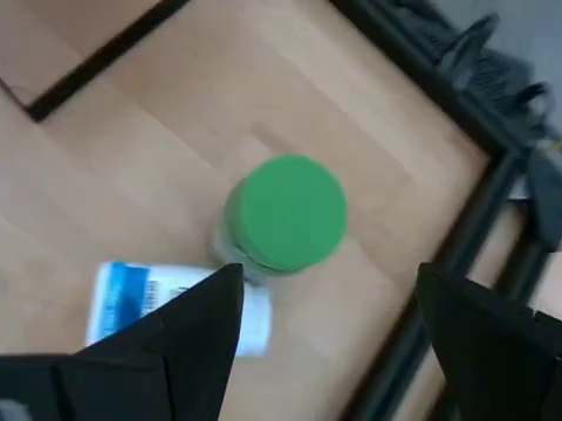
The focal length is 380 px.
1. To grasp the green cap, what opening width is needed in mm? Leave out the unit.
45
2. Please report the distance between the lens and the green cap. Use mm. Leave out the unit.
144
